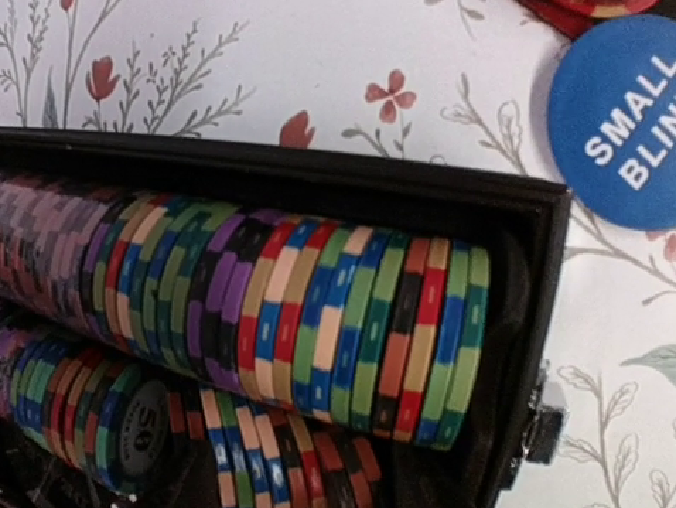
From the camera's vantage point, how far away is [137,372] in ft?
0.35

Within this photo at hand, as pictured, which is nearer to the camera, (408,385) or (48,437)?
(408,385)

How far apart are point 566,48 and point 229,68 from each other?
0.09 metres

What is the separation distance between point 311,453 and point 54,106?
0.14 m

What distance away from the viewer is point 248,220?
0.09m

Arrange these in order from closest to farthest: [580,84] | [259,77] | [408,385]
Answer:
1. [408,385]
2. [580,84]
3. [259,77]

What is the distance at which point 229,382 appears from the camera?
8.7 centimetres

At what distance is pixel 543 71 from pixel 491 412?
75mm

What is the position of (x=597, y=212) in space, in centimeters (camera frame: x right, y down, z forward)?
(5.9, -0.8, 9.8)

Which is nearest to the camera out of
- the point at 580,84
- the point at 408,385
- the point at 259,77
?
the point at 408,385

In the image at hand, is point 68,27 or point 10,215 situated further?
point 68,27

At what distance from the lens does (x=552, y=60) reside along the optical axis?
9.9 centimetres

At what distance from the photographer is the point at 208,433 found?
94 millimetres

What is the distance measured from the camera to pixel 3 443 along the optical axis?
164 mm

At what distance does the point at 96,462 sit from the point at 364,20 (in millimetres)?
128

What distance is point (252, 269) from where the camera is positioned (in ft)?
0.27

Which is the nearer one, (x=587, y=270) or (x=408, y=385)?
(x=408, y=385)

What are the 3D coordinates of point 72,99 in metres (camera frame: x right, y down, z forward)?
(-0.092, -0.053, 0.144)

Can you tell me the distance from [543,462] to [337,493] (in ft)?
0.13

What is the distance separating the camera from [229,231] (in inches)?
3.45

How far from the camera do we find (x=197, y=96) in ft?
0.42

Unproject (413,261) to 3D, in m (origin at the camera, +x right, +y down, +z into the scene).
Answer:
(0.012, 0.001, 0.079)
